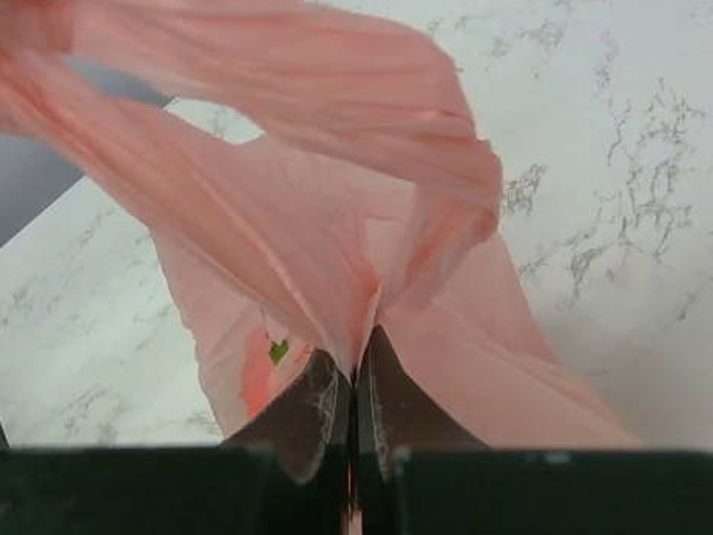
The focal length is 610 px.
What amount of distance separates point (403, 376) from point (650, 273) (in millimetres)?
352

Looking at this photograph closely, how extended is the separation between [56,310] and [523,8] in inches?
21.68

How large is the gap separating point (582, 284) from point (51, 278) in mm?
518

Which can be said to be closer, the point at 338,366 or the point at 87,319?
the point at 338,366

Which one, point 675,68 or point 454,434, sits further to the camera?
point 675,68

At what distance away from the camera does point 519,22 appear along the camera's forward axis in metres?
0.577

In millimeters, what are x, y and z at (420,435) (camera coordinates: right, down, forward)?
(9, 23, 82)

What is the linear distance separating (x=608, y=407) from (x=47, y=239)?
590 mm

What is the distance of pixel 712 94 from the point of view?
0.457m

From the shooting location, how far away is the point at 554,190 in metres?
0.463

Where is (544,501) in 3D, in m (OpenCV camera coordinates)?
(0.010, 0.013, 0.032)

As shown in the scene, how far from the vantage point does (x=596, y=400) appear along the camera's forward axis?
0.364m

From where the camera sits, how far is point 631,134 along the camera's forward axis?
0.465m

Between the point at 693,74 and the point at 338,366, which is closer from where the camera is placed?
the point at 338,366

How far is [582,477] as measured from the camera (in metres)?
0.033

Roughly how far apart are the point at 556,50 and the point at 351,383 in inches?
20.38

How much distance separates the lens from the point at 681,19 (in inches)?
19.91

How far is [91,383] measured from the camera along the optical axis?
0.533 metres

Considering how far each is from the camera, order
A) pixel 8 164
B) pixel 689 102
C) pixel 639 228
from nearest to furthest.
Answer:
1. pixel 639 228
2. pixel 689 102
3. pixel 8 164

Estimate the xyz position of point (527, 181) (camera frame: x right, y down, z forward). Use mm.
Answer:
(136, -69, 477)

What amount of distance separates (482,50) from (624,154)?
0.190 m

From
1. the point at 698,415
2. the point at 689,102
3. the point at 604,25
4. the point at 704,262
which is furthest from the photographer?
the point at 604,25

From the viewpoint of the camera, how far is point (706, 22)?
0.494m
